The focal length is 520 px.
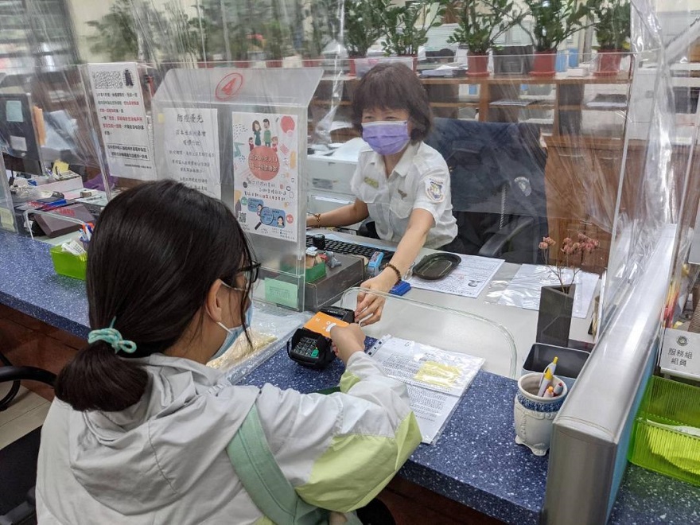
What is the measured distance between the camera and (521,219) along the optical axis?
87.3 inches

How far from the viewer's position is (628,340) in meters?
0.78

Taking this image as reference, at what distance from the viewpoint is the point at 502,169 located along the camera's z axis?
2.22m

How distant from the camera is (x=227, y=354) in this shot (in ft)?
3.84

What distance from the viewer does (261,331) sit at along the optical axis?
127cm

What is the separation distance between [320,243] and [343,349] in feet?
1.98

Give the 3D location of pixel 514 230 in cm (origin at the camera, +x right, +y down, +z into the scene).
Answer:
(69, -14, 218)

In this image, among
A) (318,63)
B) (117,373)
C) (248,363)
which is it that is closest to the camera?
(117,373)

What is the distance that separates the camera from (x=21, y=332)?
7.16 feet

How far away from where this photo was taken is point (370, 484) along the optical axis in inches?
28.9

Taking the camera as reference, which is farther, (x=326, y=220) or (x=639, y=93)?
(x=326, y=220)

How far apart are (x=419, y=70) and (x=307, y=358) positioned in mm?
1376

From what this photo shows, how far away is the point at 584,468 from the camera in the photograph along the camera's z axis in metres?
0.63

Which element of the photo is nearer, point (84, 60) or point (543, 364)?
point (543, 364)

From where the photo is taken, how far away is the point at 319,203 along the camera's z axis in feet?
7.89

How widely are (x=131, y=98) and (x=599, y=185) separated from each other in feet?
5.05

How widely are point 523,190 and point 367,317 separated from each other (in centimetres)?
122

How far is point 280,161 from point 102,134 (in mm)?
808

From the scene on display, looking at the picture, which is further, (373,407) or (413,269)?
(413,269)

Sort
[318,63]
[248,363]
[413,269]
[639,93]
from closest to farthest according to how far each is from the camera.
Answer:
[639,93] < [248,363] < [413,269] < [318,63]

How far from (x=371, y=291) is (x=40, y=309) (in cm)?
92

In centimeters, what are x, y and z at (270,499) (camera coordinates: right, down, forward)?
(-10, 31, 68)

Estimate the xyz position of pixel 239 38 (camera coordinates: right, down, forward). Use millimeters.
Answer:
(-389, -790, 1835)
